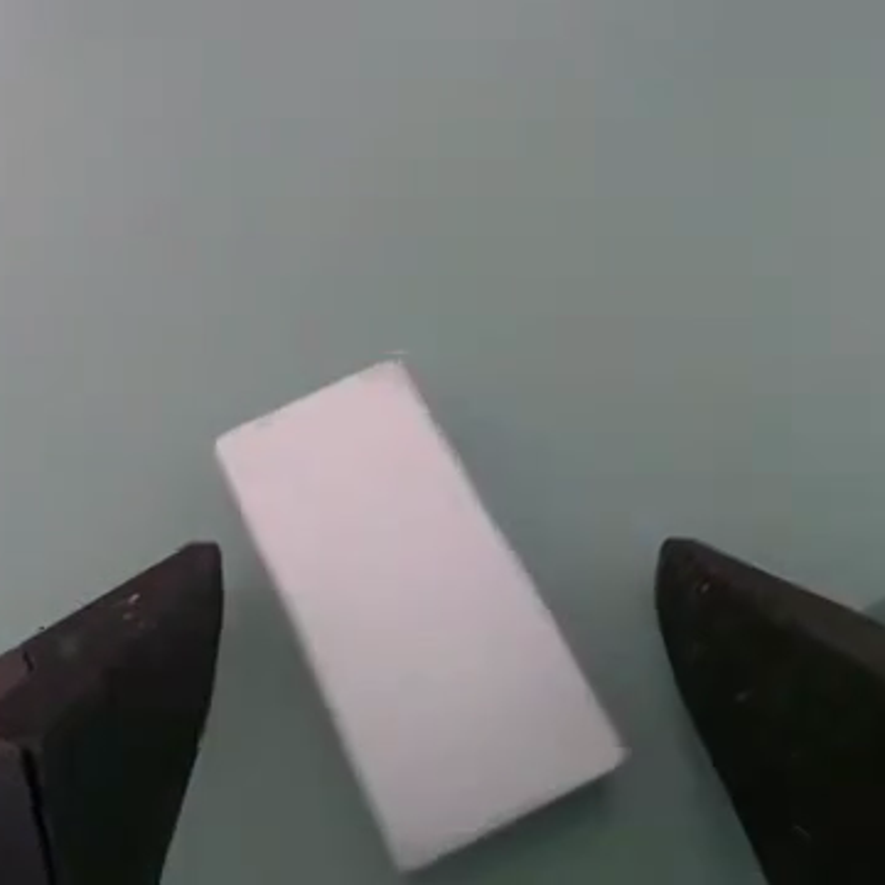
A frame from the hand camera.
Lengthwise, the white block comes in at around 6 centimeters.
